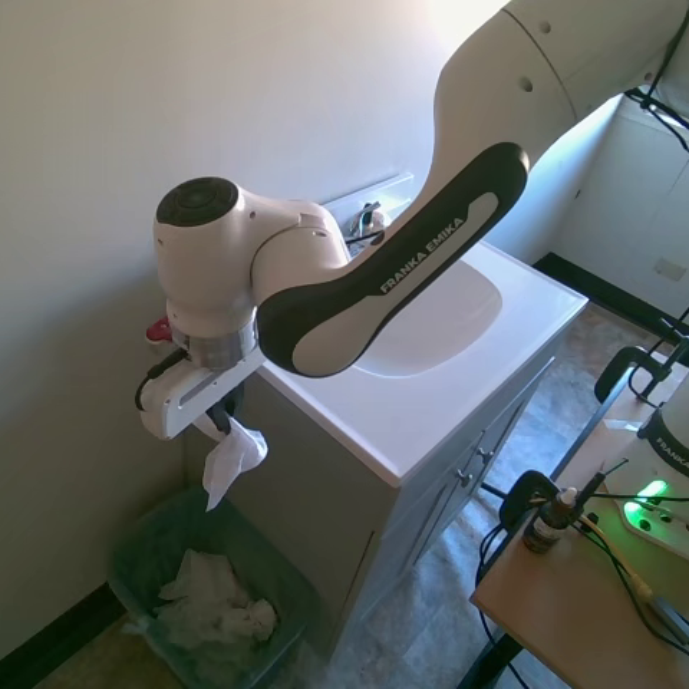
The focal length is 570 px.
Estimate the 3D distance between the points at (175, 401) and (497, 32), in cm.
43.6
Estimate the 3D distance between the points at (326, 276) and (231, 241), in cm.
8.8
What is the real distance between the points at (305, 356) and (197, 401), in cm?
19.8
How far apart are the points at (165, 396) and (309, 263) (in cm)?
20.8
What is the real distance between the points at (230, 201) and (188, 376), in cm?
19.4
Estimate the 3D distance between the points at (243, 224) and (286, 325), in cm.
9.9
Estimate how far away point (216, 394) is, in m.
0.64
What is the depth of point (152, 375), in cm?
55.6
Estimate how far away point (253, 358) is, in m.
0.66
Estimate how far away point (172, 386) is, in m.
0.57
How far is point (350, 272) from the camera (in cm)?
45.5
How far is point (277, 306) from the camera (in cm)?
46.6
